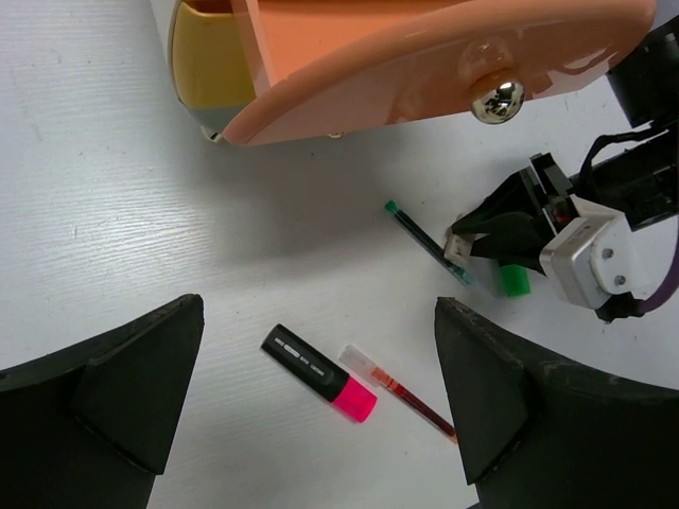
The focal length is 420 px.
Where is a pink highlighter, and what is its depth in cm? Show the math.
Position in the image: (333, 384)
Opposite edges: (270, 334), (370, 412)
Size in the image = sqrt((370 - 270)^2 + (412 - 334)^2) = 127 px
Actual size ≈ 10.4 cm
Distance from the camera = focal length * actual size / size in the image = 420 * 10.4 / 127 = 34.4 cm
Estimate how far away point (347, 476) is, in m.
0.34
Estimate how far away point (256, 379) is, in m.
0.33
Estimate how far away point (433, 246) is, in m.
0.39
